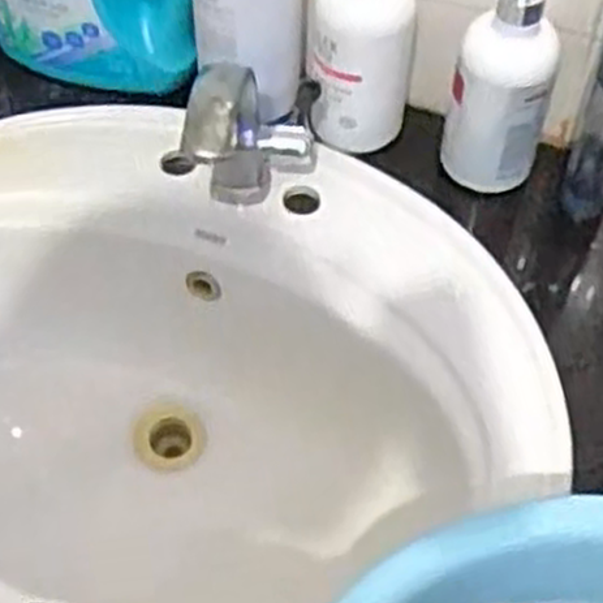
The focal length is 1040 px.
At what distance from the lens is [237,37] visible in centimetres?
74.0

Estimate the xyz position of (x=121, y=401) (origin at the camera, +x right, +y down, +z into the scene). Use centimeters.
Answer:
(-14.0, 7.7, 81.2)

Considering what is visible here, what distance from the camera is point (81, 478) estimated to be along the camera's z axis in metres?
0.82

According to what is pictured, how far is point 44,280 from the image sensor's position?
2.566ft

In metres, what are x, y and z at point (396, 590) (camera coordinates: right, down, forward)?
(0.043, 0.133, 0.509)

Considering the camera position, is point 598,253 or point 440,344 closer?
point 440,344

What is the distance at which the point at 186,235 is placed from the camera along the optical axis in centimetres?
76.3

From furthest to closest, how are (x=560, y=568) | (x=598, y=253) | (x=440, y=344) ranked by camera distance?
(x=598, y=253), (x=440, y=344), (x=560, y=568)

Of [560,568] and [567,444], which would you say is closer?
[560,568]

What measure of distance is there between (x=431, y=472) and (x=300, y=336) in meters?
0.13

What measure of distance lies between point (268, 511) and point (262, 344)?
118mm

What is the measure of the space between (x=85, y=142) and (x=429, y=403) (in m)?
0.34

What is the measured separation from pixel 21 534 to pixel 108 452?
0.296 ft

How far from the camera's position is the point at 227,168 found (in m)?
0.75

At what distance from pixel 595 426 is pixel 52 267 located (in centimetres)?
39.9

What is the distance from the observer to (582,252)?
809mm

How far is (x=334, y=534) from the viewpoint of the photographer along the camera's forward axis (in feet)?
2.43

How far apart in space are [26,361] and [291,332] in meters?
0.21

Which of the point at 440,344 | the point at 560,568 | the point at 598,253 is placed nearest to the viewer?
the point at 560,568

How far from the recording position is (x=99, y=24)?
806 mm

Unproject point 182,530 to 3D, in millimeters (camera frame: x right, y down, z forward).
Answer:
(-89, 169, 794)

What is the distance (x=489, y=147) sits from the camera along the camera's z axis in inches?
30.02
